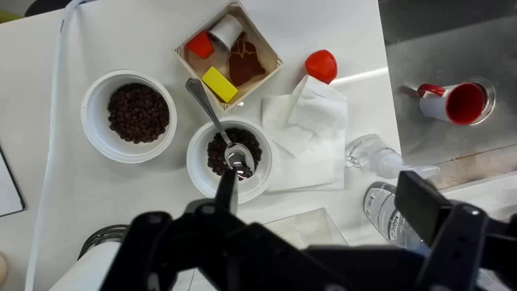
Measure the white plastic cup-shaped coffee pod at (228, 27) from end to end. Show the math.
Physical size ≈ 5.0 cm
Endpoints: (218, 41), (236, 18)
Apparent size = √((236 − 218)² + (41 − 18)²) = 29 px
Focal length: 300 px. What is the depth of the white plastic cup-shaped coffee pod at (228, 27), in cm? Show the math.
Distance from the camera = focal length × physical size / apparent size = 300 × 5.0 / 29 = 51.7 cm
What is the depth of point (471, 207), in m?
0.12
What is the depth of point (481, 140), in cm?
118.0
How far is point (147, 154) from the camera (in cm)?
52.3
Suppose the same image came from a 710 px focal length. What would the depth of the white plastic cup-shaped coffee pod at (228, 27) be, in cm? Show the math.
Distance from the camera = focal length × physical size / apparent size = 710 × 5.0 / 29 = 122.4 cm
